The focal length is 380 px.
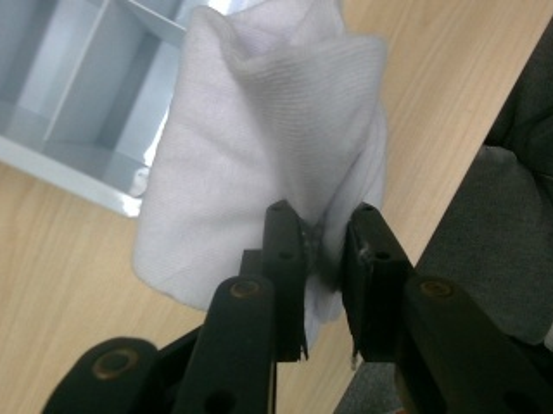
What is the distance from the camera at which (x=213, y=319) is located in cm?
6.3

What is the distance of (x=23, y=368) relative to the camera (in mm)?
242

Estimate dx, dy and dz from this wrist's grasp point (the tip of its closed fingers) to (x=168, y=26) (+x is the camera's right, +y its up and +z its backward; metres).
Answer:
(-0.065, 0.097, -0.072)

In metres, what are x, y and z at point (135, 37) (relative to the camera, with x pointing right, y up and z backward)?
(-0.077, 0.094, -0.207)

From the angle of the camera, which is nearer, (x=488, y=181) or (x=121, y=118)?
(x=121, y=118)

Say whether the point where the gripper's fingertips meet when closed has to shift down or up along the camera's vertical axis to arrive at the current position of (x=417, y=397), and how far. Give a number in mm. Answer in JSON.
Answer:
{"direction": "down", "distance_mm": 27}

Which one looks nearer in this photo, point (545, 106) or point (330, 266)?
point (330, 266)

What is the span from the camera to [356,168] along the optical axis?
104mm

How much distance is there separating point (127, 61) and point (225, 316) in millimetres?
193

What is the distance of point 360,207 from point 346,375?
19.2cm

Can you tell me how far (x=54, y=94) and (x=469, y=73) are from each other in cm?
25.4

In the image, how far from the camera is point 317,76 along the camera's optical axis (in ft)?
0.292

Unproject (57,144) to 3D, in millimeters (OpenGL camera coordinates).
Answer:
(-103, 30, -179)

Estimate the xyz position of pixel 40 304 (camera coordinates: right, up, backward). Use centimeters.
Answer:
(-14.9, -6.2, -23.8)

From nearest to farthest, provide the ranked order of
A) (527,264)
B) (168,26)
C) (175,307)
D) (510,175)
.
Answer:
1. (168,26)
2. (175,307)
3. (527,264)
4. (510,175)

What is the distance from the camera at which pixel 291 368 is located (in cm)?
25.4

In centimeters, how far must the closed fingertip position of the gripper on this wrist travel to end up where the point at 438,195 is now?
16.3

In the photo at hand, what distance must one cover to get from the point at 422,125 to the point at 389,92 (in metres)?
0.030

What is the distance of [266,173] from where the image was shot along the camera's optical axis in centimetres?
11.0

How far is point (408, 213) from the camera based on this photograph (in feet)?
0.806

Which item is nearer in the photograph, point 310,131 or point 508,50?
point 310,131

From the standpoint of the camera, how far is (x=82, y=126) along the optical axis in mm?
196

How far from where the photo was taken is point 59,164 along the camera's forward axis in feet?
0.493

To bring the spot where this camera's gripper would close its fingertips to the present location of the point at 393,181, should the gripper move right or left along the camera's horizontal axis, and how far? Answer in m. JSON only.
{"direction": "right", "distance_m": 0.064}

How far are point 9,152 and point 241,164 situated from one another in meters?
0.103

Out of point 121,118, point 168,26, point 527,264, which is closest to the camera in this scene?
point 168,26

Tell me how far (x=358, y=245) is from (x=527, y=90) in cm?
34.9
